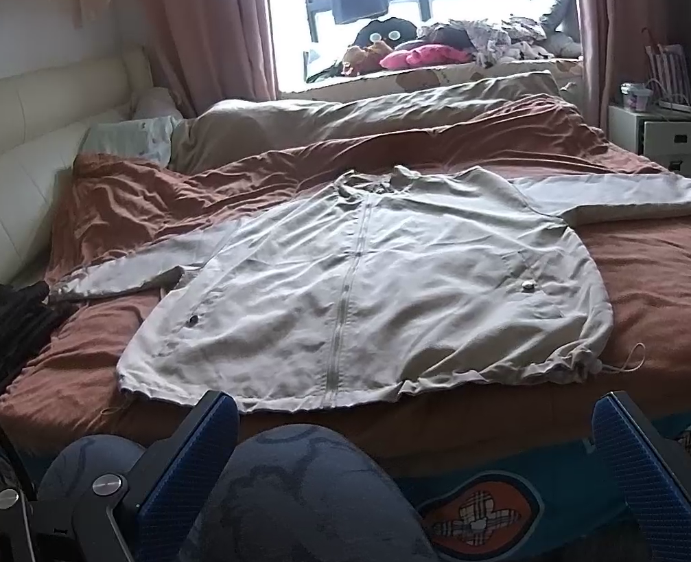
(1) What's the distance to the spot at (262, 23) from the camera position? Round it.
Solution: Approximately 1.7 meters.
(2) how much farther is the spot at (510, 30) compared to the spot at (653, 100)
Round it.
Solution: Approximately 0.4 meters.
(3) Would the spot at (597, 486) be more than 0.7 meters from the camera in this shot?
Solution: No.
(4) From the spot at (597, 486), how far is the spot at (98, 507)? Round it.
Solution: Approximately 0.5 meters.
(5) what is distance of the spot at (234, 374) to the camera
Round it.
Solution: Approximately 0.4 meters.
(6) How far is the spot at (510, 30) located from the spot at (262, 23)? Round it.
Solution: Approximately 1.2 meters.
